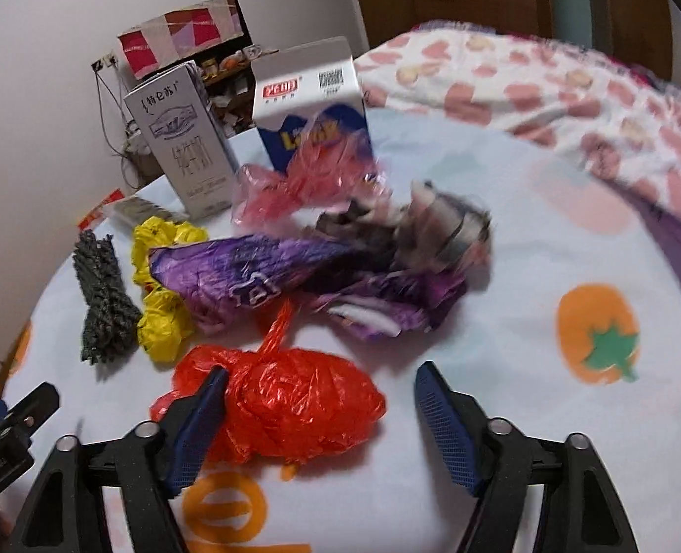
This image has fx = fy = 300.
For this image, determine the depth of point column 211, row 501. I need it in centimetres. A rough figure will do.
Looks like 10 cm.
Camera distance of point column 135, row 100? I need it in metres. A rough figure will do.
0.16 m from the camera.
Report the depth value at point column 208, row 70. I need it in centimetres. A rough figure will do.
It's 143 cm away.
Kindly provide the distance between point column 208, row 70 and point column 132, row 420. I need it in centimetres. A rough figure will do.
Looks like 200 cm.
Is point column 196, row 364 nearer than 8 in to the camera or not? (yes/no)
yes
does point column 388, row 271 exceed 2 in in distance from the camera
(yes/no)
yes
